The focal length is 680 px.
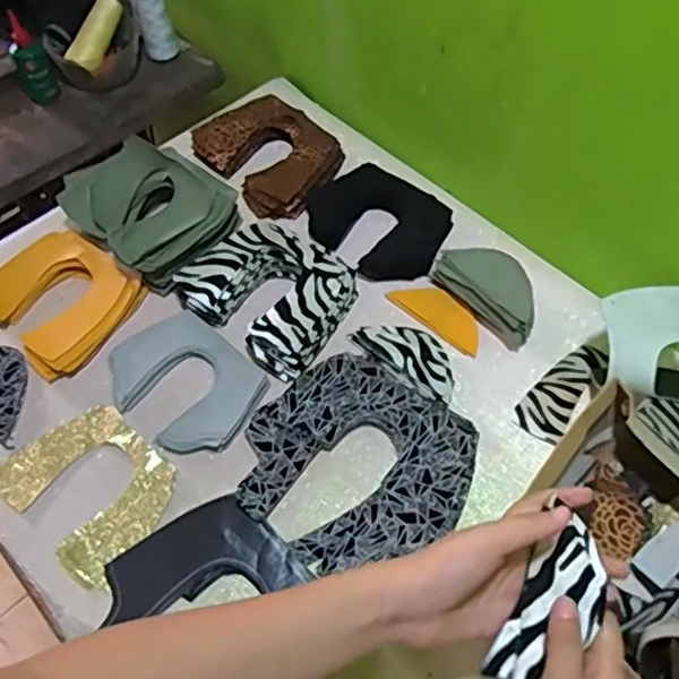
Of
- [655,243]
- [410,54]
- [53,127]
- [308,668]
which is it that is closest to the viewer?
[308,668]

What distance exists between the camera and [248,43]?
0.970 m

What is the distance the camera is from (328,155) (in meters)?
0.828

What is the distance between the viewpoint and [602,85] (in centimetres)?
59.3

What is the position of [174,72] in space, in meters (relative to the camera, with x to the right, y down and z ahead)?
(-0.225, -0.364, 0.934)

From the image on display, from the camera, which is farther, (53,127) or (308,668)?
(53,127)

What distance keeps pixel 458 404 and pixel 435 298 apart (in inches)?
5.15

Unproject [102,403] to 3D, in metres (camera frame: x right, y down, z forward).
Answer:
(-0.233, 0.063, 0.673)

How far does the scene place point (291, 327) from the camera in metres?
0.663

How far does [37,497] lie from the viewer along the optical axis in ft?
2.048

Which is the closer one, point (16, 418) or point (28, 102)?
point (16, 418)

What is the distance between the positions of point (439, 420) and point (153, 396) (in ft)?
0.921

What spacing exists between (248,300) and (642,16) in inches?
17.48

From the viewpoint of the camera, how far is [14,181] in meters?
0.850

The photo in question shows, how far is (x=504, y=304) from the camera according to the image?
0.686 meters

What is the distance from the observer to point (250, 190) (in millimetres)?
816

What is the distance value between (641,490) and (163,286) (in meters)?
0.506

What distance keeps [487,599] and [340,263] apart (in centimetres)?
40.0

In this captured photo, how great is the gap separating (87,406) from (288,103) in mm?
466

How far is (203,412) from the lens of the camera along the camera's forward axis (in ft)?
2.153

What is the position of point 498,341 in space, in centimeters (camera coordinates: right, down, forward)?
(16.3, 0.2, 70.3)

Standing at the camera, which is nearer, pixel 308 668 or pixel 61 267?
pixel 308 668

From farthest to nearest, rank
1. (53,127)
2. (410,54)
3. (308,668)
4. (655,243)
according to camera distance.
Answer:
1. (53,127)
2. (410,54)
3. (655,243)
4. (308,668)
